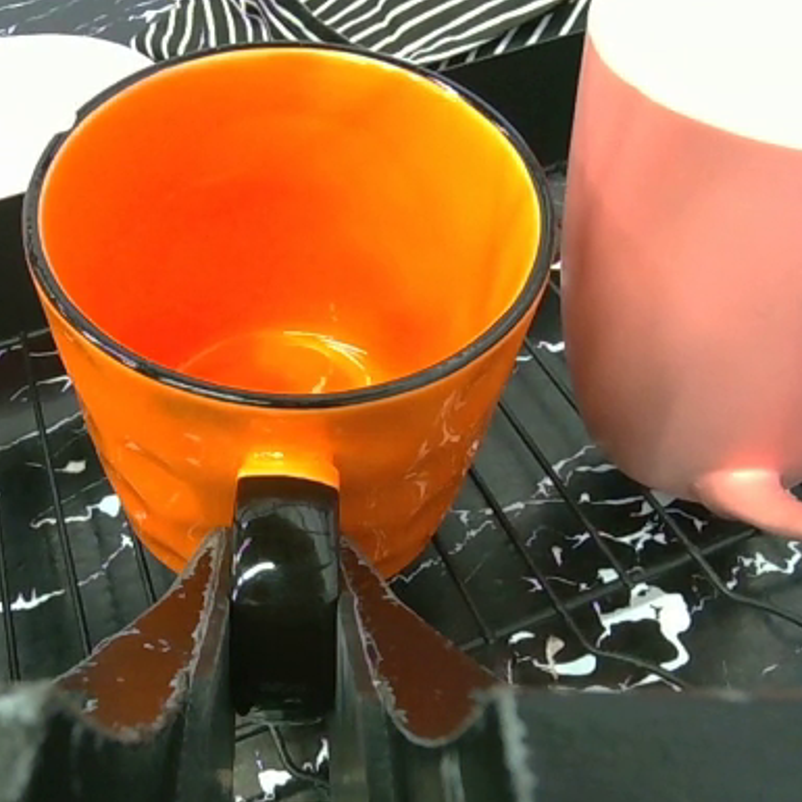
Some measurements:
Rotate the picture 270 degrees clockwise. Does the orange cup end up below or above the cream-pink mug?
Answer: below
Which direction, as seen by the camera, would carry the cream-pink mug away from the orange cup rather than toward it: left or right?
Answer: right
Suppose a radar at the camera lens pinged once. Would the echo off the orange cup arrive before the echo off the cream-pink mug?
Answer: no
